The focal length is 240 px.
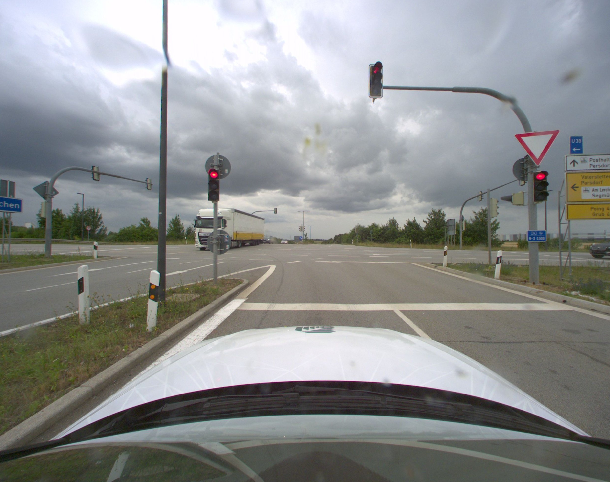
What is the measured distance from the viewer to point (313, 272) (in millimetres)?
9950

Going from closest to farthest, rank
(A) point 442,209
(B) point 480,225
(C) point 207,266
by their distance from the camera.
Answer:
(C) point 207,266, (B) point 480,225, (A) point 442,209

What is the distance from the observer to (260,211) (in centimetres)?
4463

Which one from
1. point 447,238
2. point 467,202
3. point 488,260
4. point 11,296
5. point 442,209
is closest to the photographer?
point 11,296

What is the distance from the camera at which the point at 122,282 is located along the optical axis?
8028 millimetres

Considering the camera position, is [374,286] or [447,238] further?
[447,238]

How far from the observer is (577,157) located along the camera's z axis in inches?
321

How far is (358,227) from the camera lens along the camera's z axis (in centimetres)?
5382

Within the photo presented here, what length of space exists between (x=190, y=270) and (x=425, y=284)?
30.6 feet

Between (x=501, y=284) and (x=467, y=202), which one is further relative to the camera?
(x=467, y=202)

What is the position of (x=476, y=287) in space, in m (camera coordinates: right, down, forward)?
(5.02, 1.34, 6.89)

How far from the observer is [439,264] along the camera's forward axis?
12437mm

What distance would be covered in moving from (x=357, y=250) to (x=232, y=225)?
12649 millimetres

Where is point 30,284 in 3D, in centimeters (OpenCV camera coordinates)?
(-884, 136, 804)

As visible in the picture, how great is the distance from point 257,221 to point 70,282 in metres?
25.3

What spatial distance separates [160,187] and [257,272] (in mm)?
5579

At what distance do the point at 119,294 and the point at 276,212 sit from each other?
1528 inches

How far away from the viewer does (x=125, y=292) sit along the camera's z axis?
661cm

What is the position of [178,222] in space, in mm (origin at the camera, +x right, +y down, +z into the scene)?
(-22923, -3361, 44266)

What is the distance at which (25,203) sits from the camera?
1329 cm

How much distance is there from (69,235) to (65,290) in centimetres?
4457

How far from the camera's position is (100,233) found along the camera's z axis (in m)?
40.6

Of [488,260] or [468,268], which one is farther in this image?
[488,260]
